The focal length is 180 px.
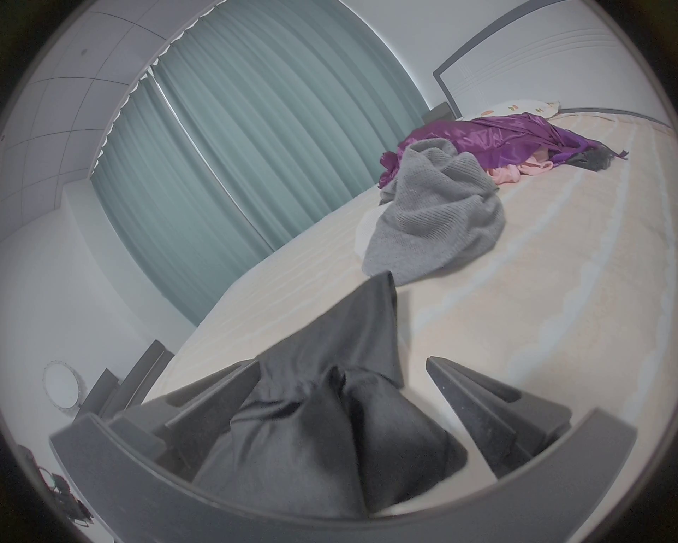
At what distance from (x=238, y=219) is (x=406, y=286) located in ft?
5.124

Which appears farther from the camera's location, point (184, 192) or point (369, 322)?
point (184, 192)

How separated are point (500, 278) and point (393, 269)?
4.03 inches

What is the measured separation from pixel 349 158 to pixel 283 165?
1.624 ft

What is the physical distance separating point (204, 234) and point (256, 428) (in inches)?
70.58

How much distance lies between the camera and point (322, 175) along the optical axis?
49.70 inches

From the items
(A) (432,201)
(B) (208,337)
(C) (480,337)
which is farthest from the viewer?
(B) (208,337)

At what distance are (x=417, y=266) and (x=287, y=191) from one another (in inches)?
53.93

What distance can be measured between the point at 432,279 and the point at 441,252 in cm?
2.9

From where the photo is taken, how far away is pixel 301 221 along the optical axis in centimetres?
141.1

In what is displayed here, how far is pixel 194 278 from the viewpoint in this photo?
5.330ft

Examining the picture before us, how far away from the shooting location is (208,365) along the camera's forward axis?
32.2 centimetres

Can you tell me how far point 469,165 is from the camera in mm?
145

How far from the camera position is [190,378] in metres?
0.319

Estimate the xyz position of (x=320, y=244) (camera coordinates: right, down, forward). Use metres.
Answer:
(-0.057, -0.083, 0.556)

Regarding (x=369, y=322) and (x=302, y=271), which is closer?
(x=369, y=322)

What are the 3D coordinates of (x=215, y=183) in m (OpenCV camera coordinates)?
(-1.002, -0.721, 1.226)

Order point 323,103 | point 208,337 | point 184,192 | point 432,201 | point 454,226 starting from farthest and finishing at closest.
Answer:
point 184,192, point 323,103, point 208,337, point 432,201, point 454,226

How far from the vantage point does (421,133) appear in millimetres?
248

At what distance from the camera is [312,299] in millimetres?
286

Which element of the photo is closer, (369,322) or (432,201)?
(369,322)

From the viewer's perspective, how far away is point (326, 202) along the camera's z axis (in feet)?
4.443

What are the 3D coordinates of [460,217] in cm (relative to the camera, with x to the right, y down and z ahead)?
(10.5, -4.6, 13.7)
